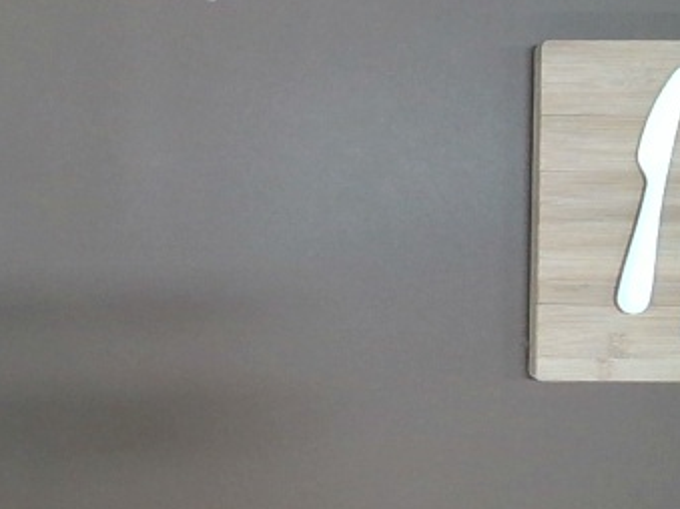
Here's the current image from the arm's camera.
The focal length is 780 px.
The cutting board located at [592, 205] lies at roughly 55.4 cm from the camera.
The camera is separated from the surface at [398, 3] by 54.9 cm.
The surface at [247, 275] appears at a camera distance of 55.1 cm.
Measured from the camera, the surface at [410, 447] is 56.6 cm away.
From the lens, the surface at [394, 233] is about 55.7 cm away.
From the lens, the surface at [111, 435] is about 54.9 cm away.
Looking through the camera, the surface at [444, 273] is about 56.1 cm away.
